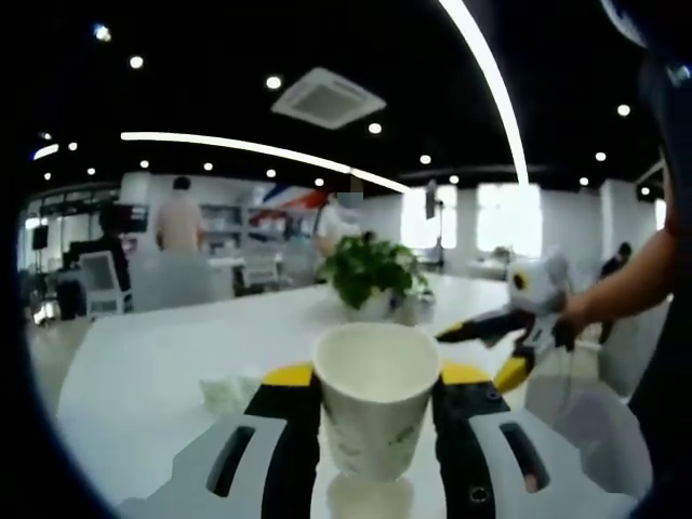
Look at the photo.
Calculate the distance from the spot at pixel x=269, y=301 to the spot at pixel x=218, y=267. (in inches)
roughly 74.1 in

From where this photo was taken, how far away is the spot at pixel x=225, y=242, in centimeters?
Maybe 432.5 cm.

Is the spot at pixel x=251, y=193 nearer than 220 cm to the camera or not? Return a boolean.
False

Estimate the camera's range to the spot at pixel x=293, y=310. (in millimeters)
889 mm from the camera.

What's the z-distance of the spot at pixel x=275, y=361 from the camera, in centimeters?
Around 48.7 cm.

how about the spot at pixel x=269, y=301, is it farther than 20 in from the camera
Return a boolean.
True

